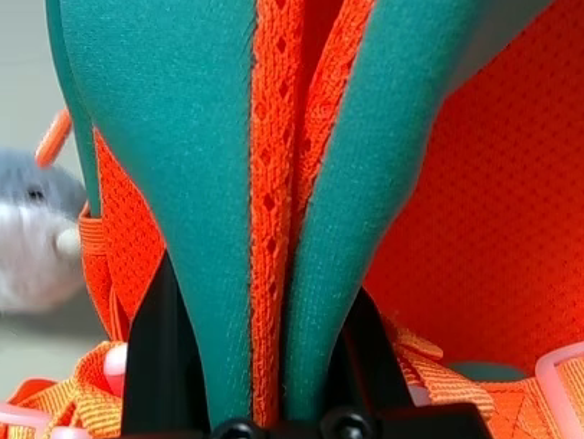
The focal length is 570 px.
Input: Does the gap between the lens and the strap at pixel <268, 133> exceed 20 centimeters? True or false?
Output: false
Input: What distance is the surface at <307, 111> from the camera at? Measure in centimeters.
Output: Estimated at 6.4 centimeters.
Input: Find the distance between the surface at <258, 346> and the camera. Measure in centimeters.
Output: 7.5 centimeters or so.
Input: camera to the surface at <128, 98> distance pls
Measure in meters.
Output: About 0.066 meters.
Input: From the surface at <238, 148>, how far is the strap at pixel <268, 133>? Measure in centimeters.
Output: They're about 0.4 centimeters apart.
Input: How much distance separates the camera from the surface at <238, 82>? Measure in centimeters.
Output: That's 6.3 centimeters.
